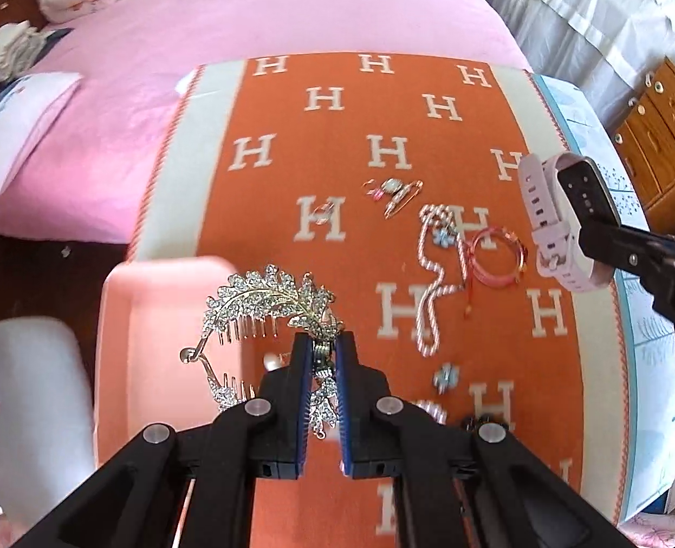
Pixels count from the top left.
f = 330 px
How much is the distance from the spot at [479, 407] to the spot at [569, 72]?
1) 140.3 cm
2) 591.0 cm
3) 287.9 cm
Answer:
1)
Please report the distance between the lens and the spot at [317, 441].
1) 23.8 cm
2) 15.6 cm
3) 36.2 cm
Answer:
1)
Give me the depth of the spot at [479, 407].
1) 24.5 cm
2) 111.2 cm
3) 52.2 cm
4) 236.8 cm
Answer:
1)
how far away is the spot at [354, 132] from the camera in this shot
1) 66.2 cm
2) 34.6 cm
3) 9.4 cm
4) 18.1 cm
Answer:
2)
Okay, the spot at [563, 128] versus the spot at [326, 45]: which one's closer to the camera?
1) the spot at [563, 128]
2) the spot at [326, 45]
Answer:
1)
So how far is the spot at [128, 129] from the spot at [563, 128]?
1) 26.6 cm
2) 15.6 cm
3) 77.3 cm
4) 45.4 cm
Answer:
3)
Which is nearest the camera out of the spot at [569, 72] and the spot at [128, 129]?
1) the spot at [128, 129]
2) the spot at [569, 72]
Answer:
1)
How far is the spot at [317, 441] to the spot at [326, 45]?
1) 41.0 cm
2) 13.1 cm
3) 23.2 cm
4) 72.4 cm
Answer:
4)
